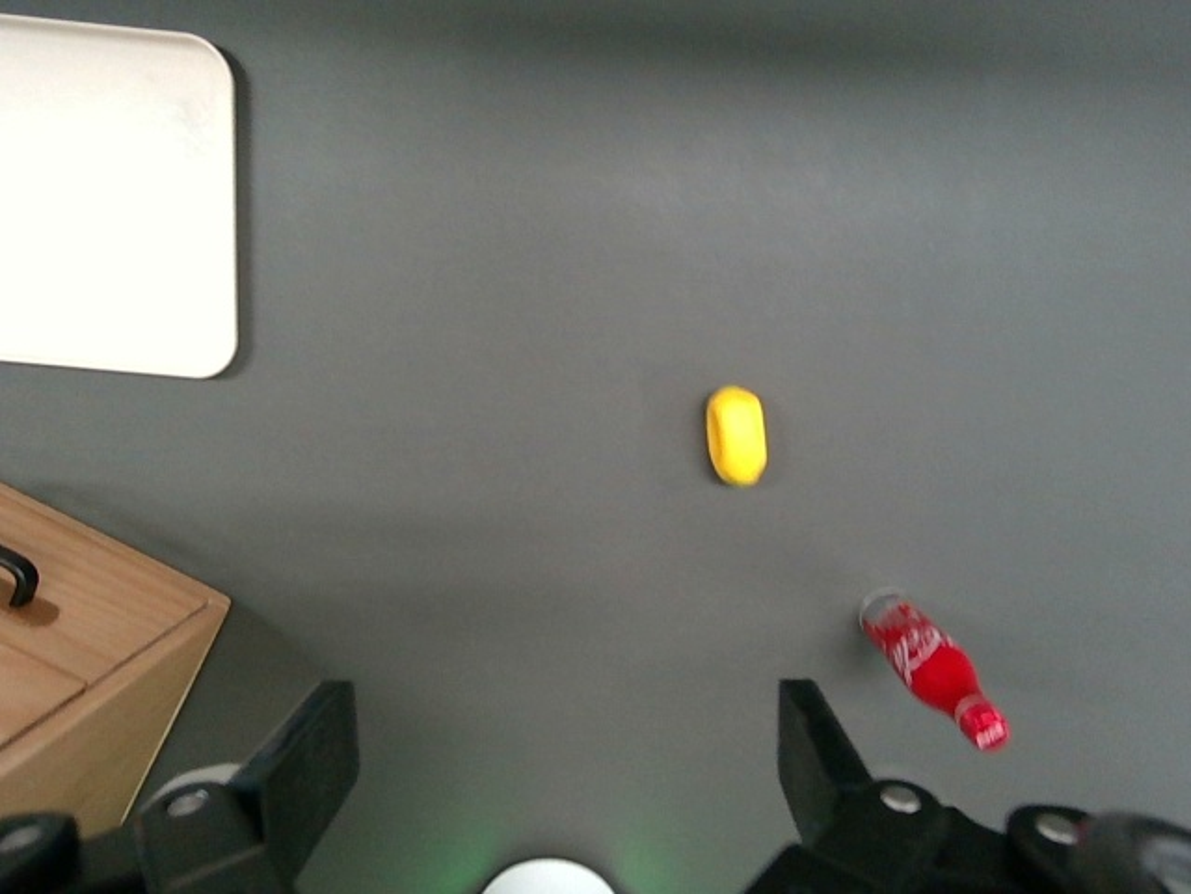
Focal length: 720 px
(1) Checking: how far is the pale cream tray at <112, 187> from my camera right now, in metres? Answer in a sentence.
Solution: From the viewpoint of this photo, the pale cream tray at <112, 187> is 0.576 m away.
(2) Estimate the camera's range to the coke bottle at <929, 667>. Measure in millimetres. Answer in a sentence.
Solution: The range from the camera to the coke bottle at <929, 667> is 534 mm.
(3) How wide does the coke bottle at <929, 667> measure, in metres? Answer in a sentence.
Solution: The width across the coke bottle at <929, 667> works out to 0.052 m.
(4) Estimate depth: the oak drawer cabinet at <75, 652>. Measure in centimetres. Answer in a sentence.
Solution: Seen from the camera, the oak drawer cabinet at <75, 652> lies at a depth of 49.8 cm.
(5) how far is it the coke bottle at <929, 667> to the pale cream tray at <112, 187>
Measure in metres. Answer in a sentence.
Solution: distance from the coke bottle at <929, 667> to the pale cream tray at <112, 187> is roughly 0.746 m
